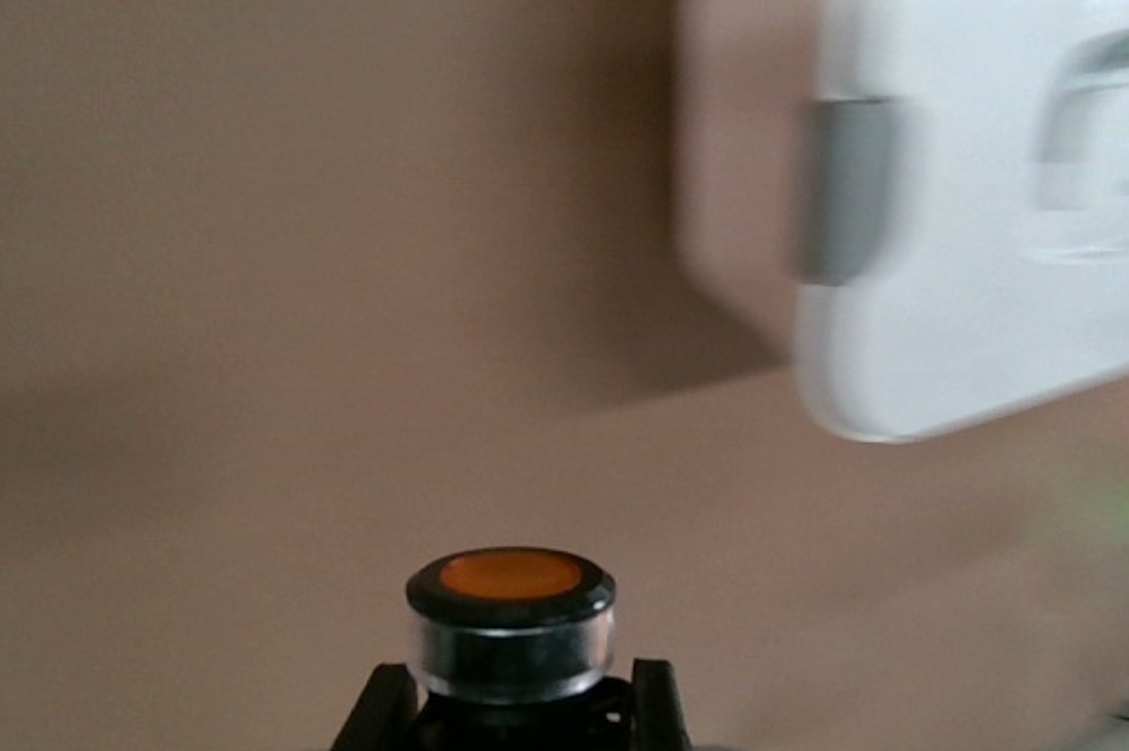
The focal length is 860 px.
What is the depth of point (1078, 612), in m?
0.893
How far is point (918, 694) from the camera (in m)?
0.804
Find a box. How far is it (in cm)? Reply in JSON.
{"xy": [1038, 129], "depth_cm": 33.9}
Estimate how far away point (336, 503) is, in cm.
43.7
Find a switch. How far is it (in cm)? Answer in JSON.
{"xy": [507, 623], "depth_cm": 12.6}
